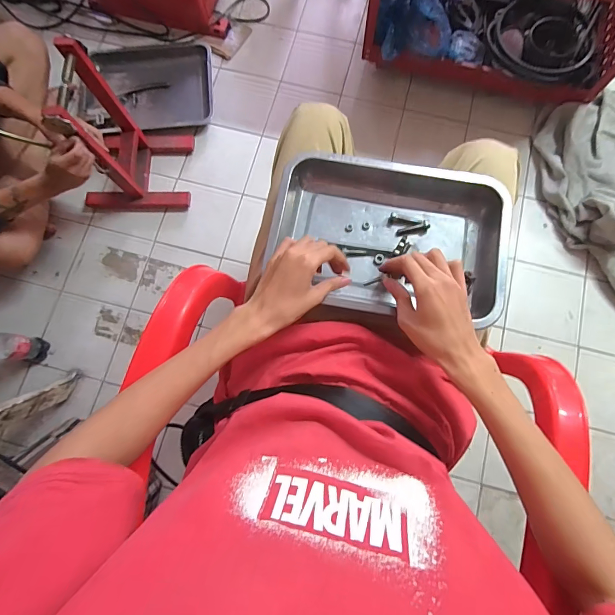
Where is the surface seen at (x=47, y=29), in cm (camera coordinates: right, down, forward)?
(-96.7, -104.2, 138.9)

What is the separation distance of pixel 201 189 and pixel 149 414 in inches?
36.93

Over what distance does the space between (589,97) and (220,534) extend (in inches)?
57.99

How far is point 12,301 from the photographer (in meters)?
1.14

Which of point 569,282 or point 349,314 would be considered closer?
point 349,314

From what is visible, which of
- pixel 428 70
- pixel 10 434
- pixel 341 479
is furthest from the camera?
pixel 428 70

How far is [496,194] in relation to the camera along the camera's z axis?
1.649 ft

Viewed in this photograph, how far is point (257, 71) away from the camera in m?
1.27

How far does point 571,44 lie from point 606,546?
4.435ft

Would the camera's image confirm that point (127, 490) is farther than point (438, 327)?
No

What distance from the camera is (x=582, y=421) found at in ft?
1.40

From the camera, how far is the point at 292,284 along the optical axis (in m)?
0.43

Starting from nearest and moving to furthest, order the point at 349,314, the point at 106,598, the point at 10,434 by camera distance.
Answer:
the point at 106,598 < the point at 349,314 < the point at 10,434

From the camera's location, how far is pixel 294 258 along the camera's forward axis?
43.6cm

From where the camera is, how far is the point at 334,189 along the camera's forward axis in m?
0.56

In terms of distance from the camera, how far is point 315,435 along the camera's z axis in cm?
40.1

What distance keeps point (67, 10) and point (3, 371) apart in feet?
4.43

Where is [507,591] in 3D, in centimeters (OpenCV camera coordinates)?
(15.4, 21.7, 29.5)

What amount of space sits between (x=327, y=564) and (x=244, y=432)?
0.527 ft

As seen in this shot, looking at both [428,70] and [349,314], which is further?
[428,70]

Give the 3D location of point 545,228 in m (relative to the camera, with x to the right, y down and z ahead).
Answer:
(0.722, -0.239, 1.108)

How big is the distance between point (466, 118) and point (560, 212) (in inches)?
16.86

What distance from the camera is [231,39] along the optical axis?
1295 millimetres
